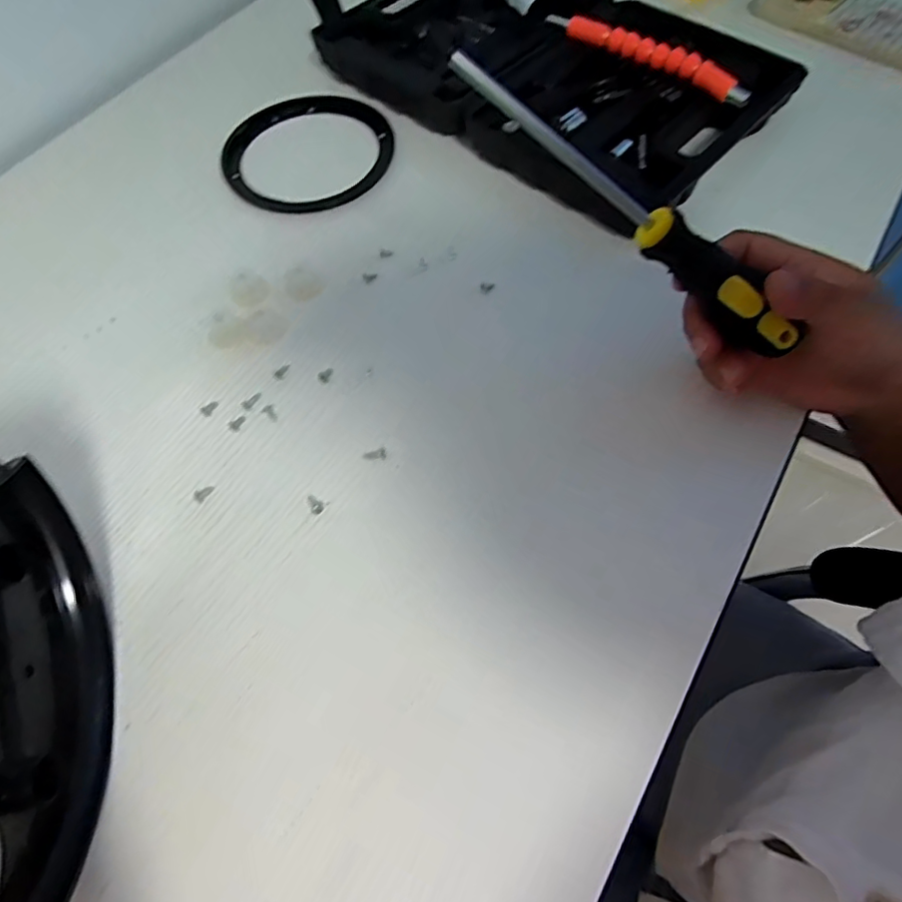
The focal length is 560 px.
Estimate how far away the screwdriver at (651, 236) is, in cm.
24.1
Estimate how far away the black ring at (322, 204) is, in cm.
43.2
